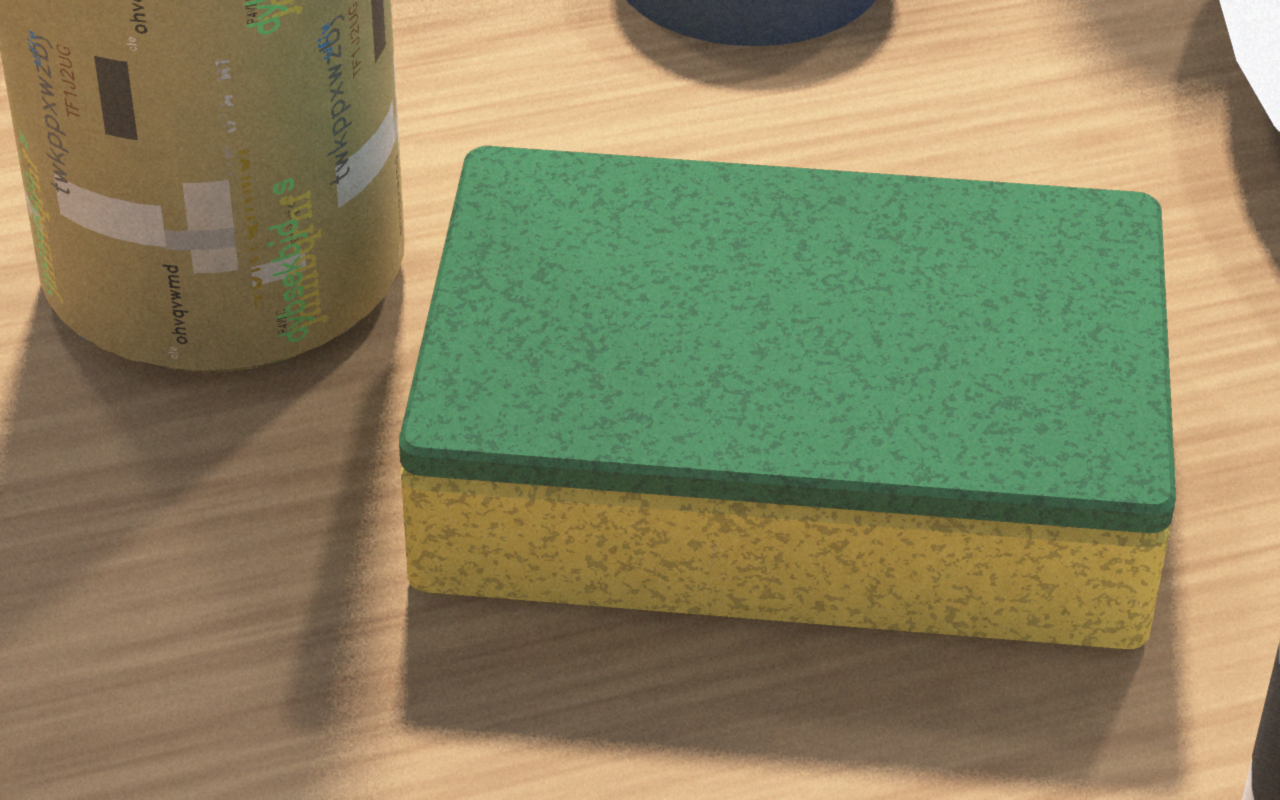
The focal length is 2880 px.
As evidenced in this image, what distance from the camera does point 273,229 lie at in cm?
45.8

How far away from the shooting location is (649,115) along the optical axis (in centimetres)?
53.6

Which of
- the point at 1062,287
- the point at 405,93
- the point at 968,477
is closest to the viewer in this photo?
the point at 968,477

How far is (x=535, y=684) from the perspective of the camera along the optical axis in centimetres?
43.3

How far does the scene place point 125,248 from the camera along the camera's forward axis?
0.46 meters

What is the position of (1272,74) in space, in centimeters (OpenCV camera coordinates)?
(11.2, -5.8, 51.3)

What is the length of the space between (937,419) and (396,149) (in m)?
0.11

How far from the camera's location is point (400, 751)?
42.3 centimetres

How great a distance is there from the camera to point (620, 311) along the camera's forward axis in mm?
447

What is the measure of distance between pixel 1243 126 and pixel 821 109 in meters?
0.08

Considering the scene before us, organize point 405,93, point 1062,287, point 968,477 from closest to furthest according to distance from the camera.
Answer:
1. point 968,477
2. point 1062,287
3. point 405,93

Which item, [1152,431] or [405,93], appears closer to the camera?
[1152,431]

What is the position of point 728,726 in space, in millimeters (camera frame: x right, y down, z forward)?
(13, 48, 428)

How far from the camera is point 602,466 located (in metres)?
0.42

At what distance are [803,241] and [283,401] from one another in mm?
91

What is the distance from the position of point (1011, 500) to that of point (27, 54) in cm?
16.5

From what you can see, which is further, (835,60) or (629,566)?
(835,60)

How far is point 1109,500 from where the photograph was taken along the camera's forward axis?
0.42 m

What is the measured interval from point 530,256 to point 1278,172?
0.15m

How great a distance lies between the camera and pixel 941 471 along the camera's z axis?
1.384 ft

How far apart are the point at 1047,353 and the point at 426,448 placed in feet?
0.32

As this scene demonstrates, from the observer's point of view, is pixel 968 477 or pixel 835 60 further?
pixel 835 60

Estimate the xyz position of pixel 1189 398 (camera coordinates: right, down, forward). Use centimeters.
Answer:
(9.2, 0.0, 48.1)
